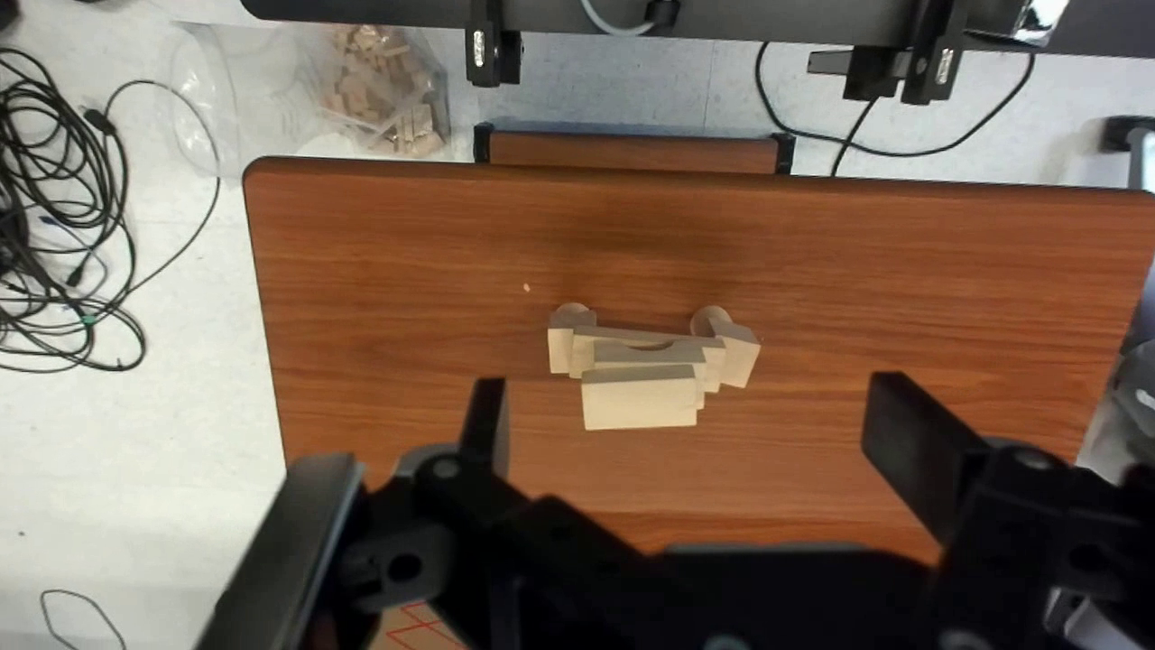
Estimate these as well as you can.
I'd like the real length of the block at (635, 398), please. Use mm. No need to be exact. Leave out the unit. 61
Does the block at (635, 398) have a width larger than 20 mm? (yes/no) yes
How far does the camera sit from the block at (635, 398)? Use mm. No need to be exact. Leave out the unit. 355
